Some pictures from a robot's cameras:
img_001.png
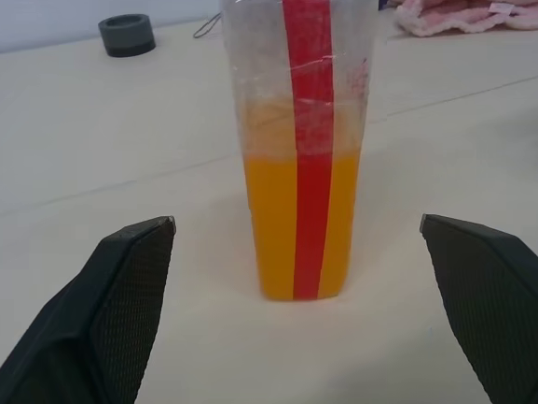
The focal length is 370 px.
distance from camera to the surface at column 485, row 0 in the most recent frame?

The depth of the surface at column 485, row 0 in the most recent frame is 44.1 cm.

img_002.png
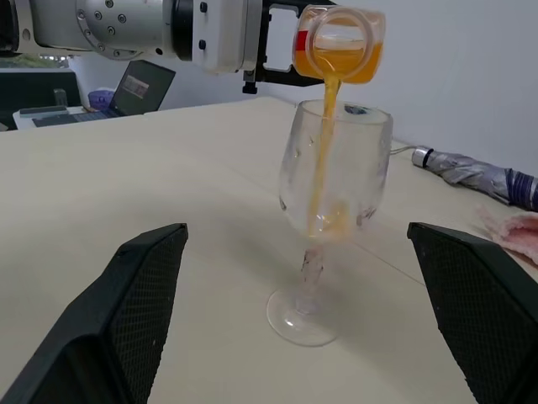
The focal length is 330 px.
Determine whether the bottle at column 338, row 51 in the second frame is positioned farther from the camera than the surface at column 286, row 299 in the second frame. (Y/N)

N.

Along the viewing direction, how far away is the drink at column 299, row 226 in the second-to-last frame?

The depth of the drink at column 299, row 226 in the second-to-last frame is 14.1 cm.

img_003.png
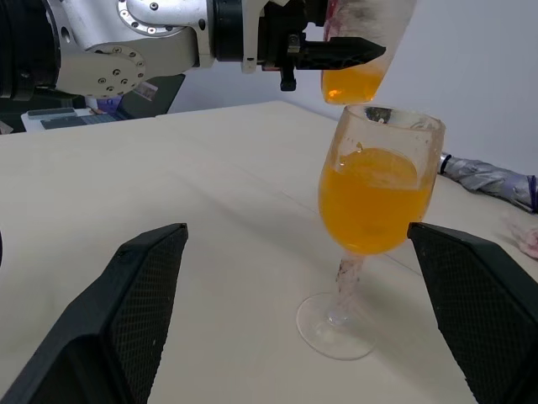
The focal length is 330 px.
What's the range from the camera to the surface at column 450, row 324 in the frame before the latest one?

The camera sees the surface at column 450, row 324 in the frame before the latest one at a depth of 8.1 cm.

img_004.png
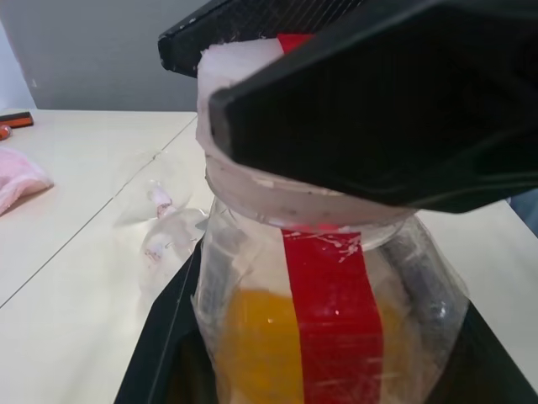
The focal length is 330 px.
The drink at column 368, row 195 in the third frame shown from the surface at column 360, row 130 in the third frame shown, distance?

The 3D distance between the drink at column 368, row 195 in the third frame shown and the surface at column 360, row 130 in the third frame shown comes to 3.6 cm.

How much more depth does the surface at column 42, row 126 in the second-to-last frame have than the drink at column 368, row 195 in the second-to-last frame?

How much farther the surface at column 42, row 126 in the second-to-last frame is than the drink at column 368, row 195 in the second-to-last frame from the camera: 74.2 cm.

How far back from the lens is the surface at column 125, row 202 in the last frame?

The z-distance from the camera to the surface at column 125, row 202 in the last frame is 33.9 cm.

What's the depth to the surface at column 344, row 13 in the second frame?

As far as I can tell, the surface at column 344, row 13 in the second frame is 18.2 cm from the camera.

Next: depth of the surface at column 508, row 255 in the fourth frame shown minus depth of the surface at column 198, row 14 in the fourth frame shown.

The distance from the camera to the surface at column 508, row 255 in the fourth frame shown exceeds that to the surface at column 198, row 14 in the fourth frame shown by 19.0 cm.

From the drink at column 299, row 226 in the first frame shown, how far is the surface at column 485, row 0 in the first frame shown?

Taking depth into account, the drink at column 299, row 226 in the first frame shown and the surface at column 485, row 0 in the first frame shown are 46.8 cm apart.

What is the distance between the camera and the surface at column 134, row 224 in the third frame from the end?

Measured from the camera, the surface at column 134, row 224 in the third frame from the end is 37.0 cm away.

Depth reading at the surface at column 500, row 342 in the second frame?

Looking through the camera, the surface at column 500, row 342 in the second frame is about 6.4 cm away.

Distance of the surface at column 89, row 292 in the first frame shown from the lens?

The depth of the surface at column 89, row 292 in the first frame shown is 6.3 cm.

